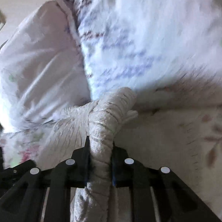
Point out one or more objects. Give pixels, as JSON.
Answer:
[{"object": "rope-like roll", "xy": [105, 119]}]

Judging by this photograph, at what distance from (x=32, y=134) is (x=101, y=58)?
34.7cm

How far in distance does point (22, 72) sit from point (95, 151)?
284mm

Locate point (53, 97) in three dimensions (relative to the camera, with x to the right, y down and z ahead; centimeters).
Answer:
(-14.5, -3.5, 27.6)

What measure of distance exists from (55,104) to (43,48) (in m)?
0.145

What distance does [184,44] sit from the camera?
0.146 meters

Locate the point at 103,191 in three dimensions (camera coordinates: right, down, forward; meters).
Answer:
(-0.004, 0.063, 0.077)

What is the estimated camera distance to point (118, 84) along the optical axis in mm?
218

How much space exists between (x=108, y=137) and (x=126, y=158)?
0.079 feet

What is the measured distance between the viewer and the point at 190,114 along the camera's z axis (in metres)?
0.204

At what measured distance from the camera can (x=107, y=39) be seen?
0.631 ft

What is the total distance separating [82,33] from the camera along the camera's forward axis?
0.205 metres

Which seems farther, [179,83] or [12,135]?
[12,135]

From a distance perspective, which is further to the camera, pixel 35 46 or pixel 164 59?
pixel 35 46

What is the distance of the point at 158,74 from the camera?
18.4 centimetres

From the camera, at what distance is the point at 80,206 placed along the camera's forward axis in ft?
0.215

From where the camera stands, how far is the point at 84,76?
27.4 cm

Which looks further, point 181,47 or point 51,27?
point 51,27
